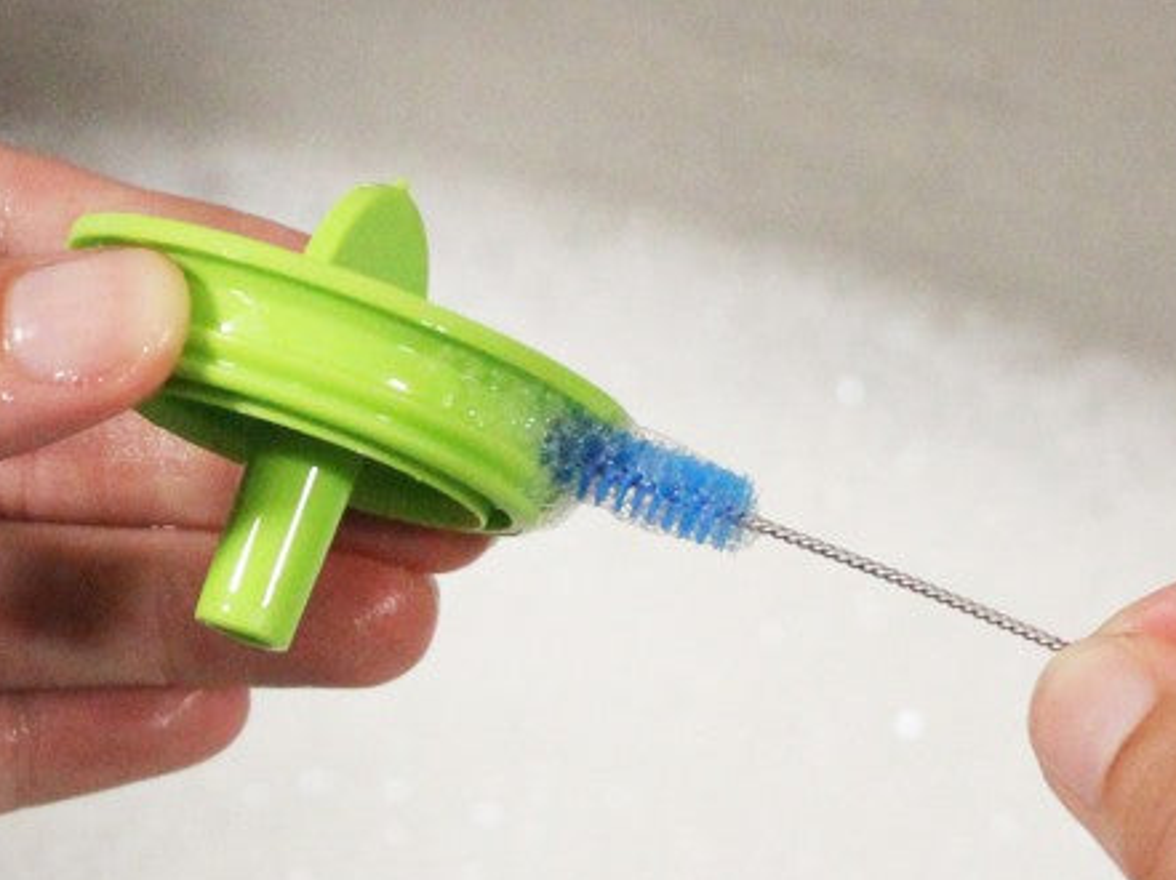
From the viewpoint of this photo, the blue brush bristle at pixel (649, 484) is 32.0 centimetres away.
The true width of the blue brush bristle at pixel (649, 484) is 0.7 centimetres.
